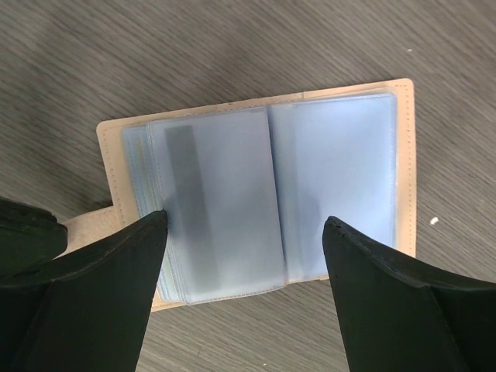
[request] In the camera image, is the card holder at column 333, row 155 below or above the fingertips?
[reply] Above
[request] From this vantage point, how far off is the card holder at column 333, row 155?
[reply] 15.2 cm
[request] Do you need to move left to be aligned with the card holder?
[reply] No
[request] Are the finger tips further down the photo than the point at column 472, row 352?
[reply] No
